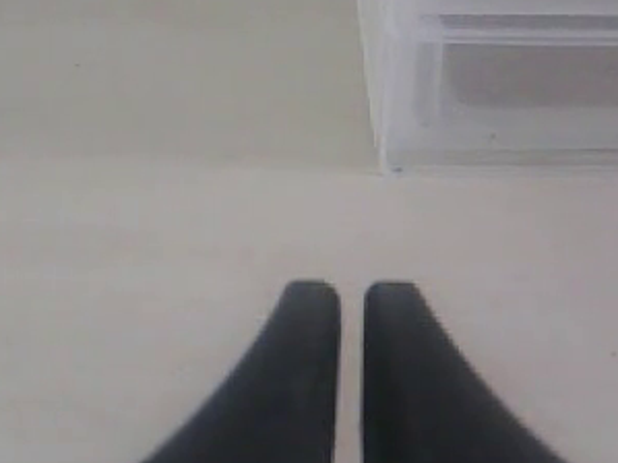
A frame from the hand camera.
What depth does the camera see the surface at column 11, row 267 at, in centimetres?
43.0 cm
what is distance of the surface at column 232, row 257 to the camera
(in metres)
0.434 m
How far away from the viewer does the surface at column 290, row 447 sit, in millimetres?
80 mm
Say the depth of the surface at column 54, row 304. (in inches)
16.2 in
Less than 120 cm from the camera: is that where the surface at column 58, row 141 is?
yes
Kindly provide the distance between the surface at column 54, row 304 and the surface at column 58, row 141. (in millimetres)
121 mm
